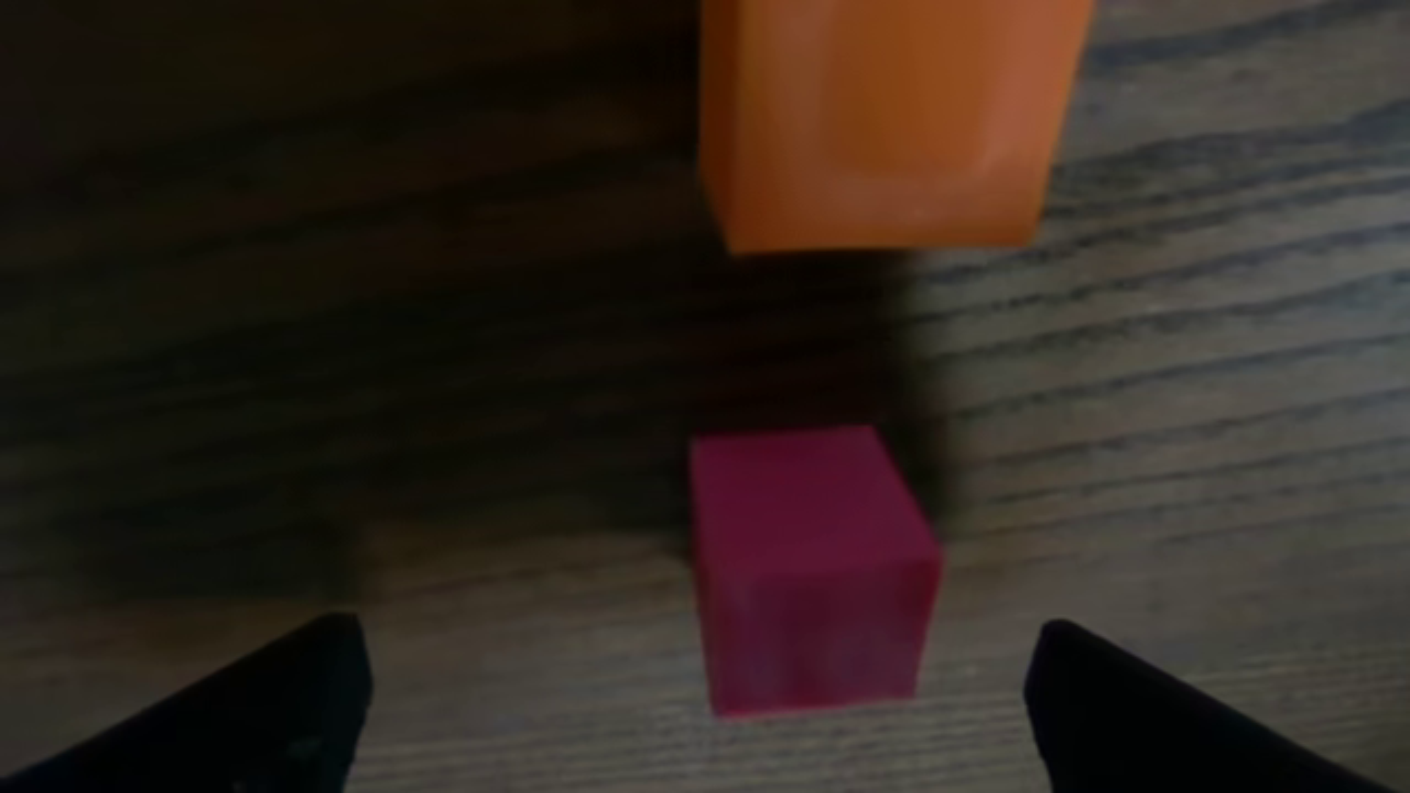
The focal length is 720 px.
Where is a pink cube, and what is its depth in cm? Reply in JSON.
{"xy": [814, 565], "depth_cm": 7.6}
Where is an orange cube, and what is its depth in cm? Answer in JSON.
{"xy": [893, 120], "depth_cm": 5.1}
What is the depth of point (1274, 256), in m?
0.091
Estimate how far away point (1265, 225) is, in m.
0.088
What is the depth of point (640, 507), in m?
0.102
